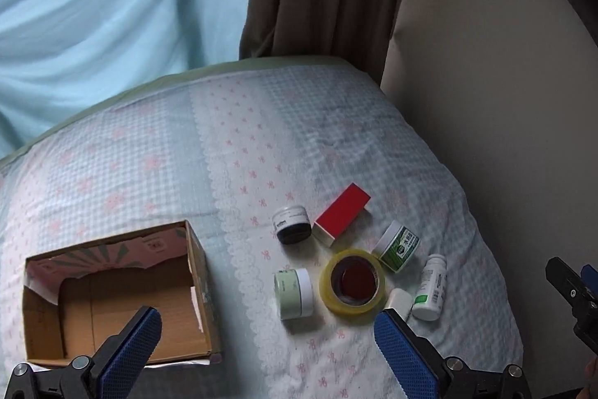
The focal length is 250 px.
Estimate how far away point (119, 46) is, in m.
0.57
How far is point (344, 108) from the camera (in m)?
0.53
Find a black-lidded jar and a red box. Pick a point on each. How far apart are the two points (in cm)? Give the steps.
Black-lidded jar: pixel (290, 225), depth ≈ 36.3 cm
Red box: pixel (342, 219), depth ≈ 38.0 cm
Offset in the image plane ≈ 8.3 cm
Depth offset = 38.0 − 36.3 = 1.7 cm
Total distance = √(offset in the image plane² + depth offset²) = √(8.3² + 1.7²) = 8.5 cm
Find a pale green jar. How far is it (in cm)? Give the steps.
Pixel: (294, 293)
Edges: (290, 268), (298, 319)
Apparent size = √((298 − 290)² + (319 − 268)²) = 52 px
Actual size ≈ 6.8 cm
Distance = focal length × actual size ÷ apparent size = 250 × 6.8 ÷ 52 = 32.7 cm
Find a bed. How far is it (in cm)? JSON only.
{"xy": [228, 150], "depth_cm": 47.2}
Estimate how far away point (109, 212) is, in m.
0.42
